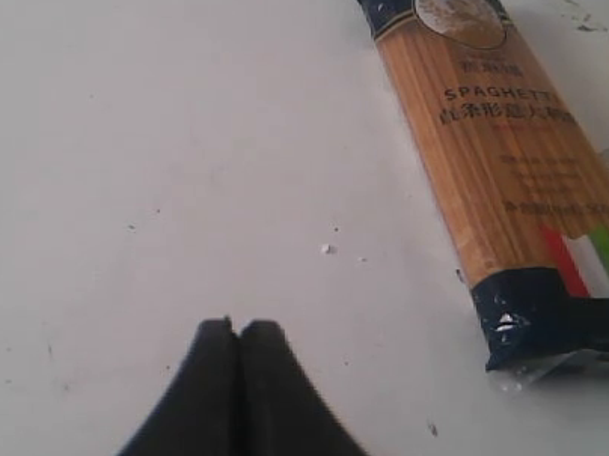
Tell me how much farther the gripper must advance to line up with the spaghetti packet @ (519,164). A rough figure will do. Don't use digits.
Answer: Nine inches.
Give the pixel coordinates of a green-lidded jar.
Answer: Not in this picture.
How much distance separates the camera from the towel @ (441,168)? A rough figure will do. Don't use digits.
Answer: Not in frame.
